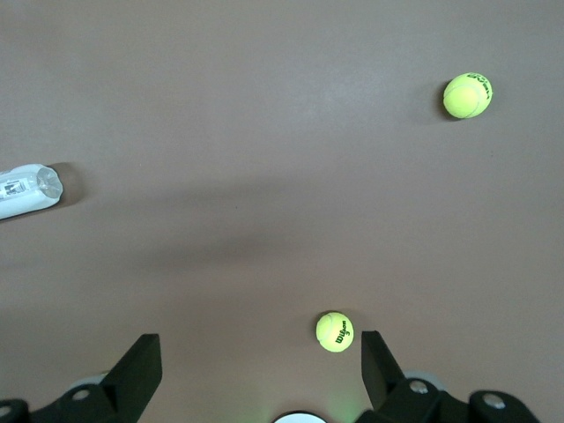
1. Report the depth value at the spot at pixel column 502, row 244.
611 mm
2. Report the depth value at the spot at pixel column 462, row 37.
532 mm
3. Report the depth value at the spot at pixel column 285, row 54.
544 mm
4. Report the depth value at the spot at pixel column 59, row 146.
587 mm
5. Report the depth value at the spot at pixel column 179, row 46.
544 mm
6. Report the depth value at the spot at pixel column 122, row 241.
626 mm
